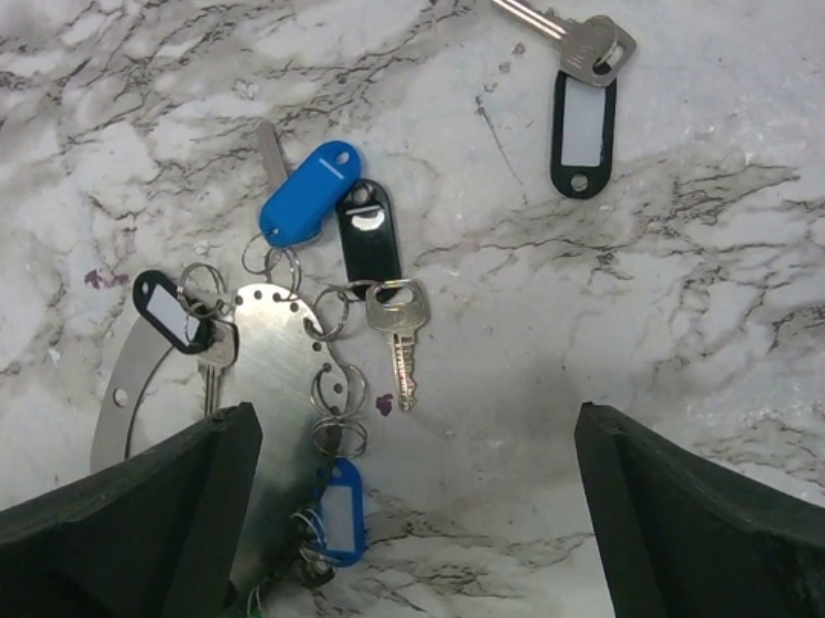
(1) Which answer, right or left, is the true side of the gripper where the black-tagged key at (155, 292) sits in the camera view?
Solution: left
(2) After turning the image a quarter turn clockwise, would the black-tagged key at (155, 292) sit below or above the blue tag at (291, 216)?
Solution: above
